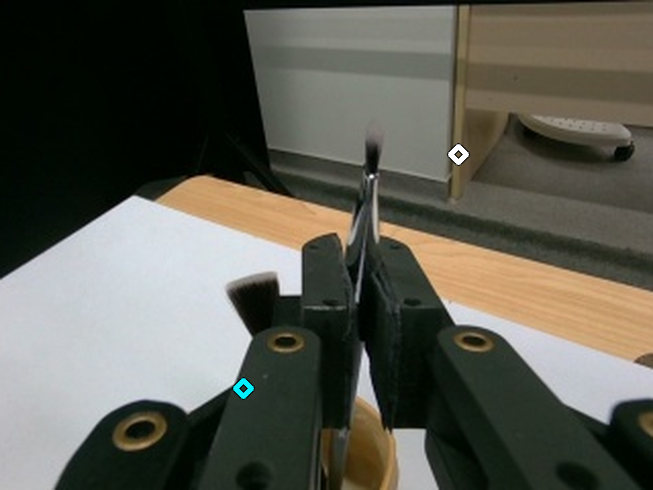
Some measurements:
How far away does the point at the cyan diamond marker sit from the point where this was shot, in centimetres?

Depth: 6.1 centimeters.

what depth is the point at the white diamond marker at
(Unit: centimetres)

Looks like 143.7 centimeters.

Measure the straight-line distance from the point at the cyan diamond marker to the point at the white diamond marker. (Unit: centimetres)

I'd say 147.6 centimeters.

